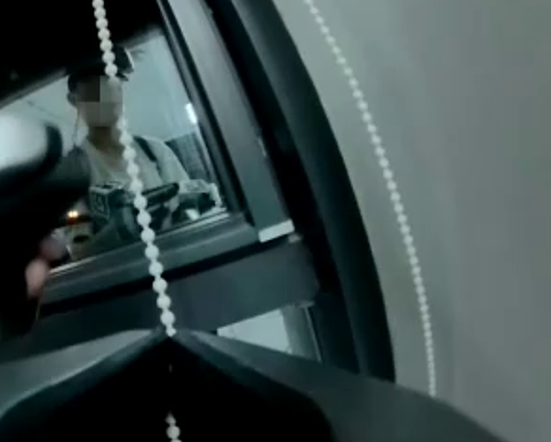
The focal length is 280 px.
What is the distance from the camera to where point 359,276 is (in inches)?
9.93

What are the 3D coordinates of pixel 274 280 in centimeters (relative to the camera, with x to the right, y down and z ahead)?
(0.0, 6.0, 29.5)

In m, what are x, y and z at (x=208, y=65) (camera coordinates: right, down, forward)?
(-0.056, -0.149, 0.243)

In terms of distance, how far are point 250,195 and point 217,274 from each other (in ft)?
0.280

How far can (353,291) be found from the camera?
25.5 centimetres

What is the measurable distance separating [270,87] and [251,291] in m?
0.193

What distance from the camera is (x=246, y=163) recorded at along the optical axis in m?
0.260

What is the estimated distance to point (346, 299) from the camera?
0.258m

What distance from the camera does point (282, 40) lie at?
8.68 inches

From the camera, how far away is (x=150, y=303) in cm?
26.5

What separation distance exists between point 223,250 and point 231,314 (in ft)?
0.233

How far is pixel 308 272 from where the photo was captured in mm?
303

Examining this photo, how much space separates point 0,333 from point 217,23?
1.019 feet

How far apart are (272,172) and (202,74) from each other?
115 mm

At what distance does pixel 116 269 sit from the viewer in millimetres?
246

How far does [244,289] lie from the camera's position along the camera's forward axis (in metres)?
0.288

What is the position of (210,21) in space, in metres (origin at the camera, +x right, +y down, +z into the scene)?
(-0.053, -0.198, 0.240)

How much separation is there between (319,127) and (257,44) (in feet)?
0.285
